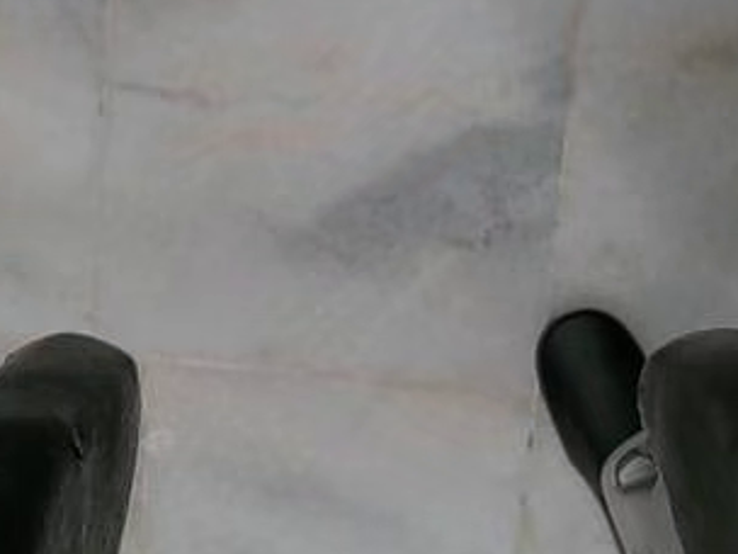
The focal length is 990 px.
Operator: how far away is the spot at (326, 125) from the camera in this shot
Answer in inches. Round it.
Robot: About 26 in.
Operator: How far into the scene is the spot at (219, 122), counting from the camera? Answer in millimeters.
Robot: About 665 mm.
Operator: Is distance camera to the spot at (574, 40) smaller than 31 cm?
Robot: No.
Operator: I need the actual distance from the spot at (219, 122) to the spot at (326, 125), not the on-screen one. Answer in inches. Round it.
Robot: About 3 in.
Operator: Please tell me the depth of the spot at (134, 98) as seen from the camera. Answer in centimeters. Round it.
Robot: About 67 cm.
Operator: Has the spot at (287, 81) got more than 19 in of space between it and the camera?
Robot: Yes.
